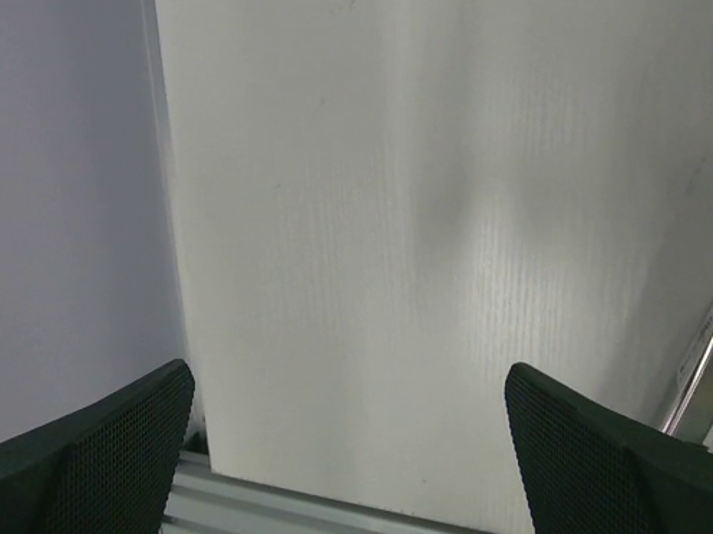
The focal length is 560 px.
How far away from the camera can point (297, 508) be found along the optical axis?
364 mm

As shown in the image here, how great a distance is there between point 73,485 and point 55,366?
0.284 meters

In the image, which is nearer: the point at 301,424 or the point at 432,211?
the point at 432,211

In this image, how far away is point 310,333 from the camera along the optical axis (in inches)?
13.08

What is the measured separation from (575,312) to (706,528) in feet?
0.722

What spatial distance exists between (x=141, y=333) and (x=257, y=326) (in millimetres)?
102

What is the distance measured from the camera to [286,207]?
319 millimetres

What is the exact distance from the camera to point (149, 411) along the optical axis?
4.48 inches

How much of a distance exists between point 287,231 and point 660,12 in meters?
0.205

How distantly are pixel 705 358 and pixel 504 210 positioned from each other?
0.352 ft

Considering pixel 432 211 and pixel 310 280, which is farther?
pixel 310 280

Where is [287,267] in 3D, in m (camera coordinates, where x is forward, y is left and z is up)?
(0.328, 0.040, -0.001)

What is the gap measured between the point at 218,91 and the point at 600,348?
245mm

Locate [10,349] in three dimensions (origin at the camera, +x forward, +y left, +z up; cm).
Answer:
(30.3, 19.1, -4.5)

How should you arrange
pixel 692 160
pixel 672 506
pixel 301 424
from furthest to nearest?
pixel 301 424 > pixel 692 160 > pixel 672 506

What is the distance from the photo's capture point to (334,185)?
30.5 centimetres

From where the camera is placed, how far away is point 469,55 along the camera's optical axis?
265mm

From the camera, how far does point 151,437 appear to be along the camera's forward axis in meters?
0.114

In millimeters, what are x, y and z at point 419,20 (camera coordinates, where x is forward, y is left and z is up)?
(270, -30, 117)

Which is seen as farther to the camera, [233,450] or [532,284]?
[233,450]

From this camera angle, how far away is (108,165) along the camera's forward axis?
35.5 centimetres

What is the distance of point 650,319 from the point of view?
261mm

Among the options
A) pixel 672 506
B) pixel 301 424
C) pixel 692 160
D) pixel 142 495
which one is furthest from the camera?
pixel 301 424
